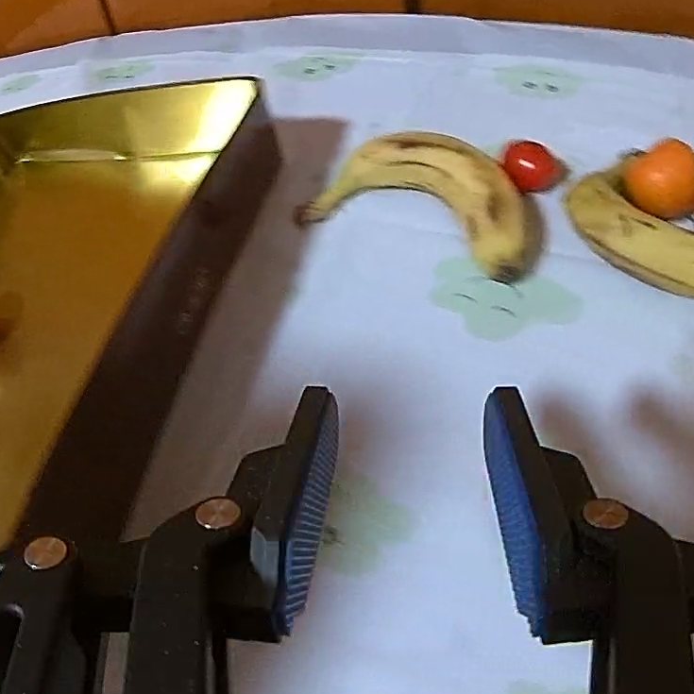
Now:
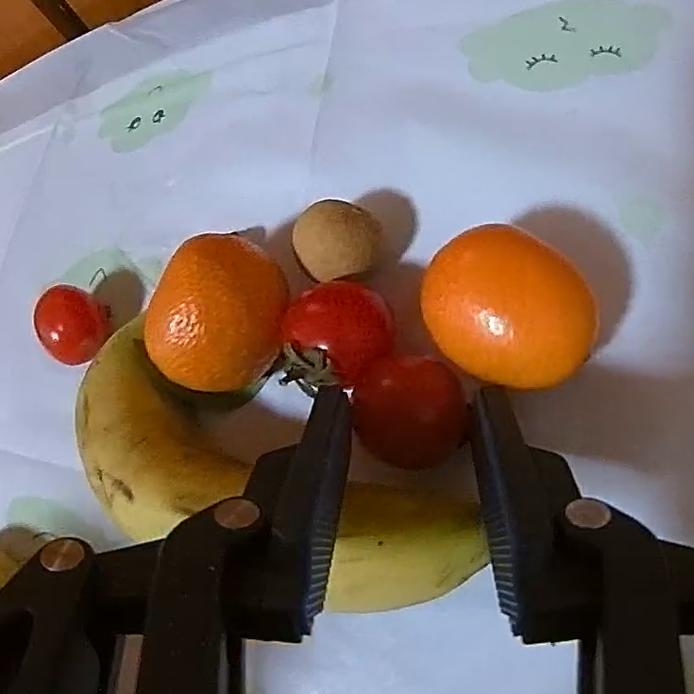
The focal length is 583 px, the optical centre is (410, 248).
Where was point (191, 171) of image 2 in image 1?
[591, 124]
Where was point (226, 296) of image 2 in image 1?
[692, 165]
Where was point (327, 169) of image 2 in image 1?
hidden
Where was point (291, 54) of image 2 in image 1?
[646, 89]
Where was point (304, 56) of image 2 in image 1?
[655, 93]
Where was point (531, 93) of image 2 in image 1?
out of view
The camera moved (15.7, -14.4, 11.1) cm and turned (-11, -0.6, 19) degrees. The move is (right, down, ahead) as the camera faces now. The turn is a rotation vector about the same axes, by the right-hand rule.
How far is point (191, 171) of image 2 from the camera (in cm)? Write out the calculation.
Match in image 1: (591, 124)
Lens distortion: too large to triangulate
Depth by eye ≈ 20.9 cm
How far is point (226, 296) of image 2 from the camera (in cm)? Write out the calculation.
Match in image 1: (692, 165)
Lens distortion: too large to triangulate
Depth by eye ≈ 13.4 cm
